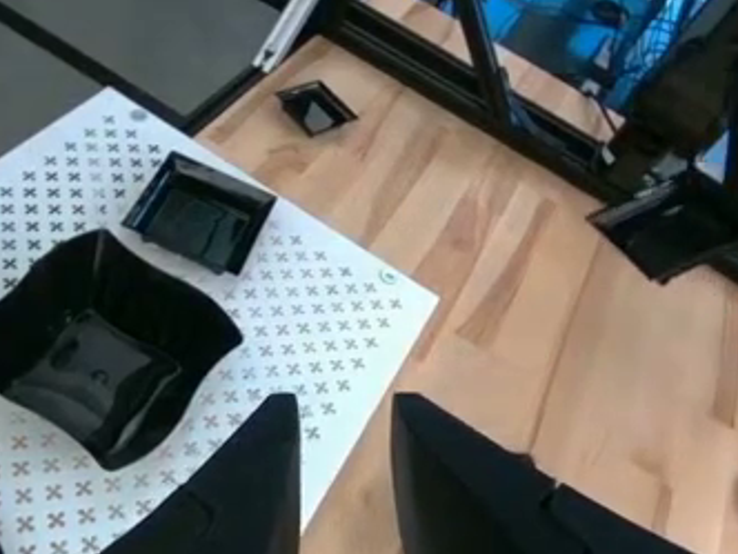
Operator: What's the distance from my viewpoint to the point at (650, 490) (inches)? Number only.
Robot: 23
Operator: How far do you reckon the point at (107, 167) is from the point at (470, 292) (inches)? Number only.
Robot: 14
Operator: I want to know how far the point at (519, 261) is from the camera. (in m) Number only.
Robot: 0.70
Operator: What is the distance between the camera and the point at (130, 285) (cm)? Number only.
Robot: 31
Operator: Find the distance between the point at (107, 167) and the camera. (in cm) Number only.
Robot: 38
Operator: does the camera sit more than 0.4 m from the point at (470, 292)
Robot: Yes.
